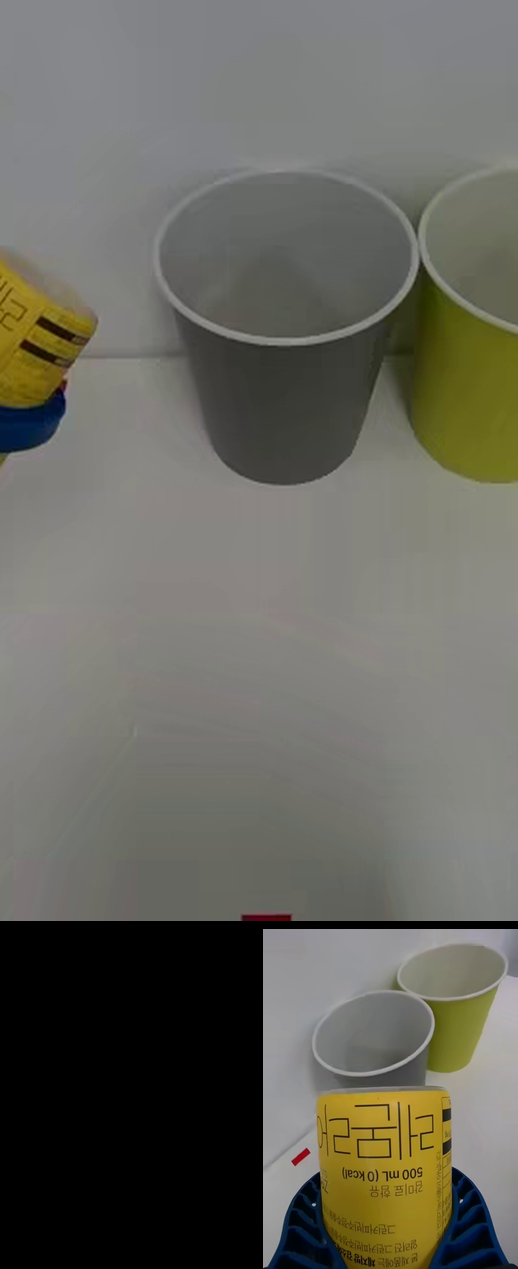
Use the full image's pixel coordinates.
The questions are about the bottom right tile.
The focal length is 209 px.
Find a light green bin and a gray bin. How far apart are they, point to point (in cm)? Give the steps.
Light green bin: pixel (459, 1040), depth ≈ 43.9 cm
Gray bin: pixel (376, 1059), depth ≈ 52.9 cm
Difference across the image ≈ 18.1 cm
Depth difference = 52.9 - 43.9 = 9.0 cm
Straight-line distance = √(difference across the image² + depth difference²) = √(18.1² + 9.0²) = 20.2 cm
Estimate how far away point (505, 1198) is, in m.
0.372
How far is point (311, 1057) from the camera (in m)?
0.414
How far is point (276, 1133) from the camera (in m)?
0.463
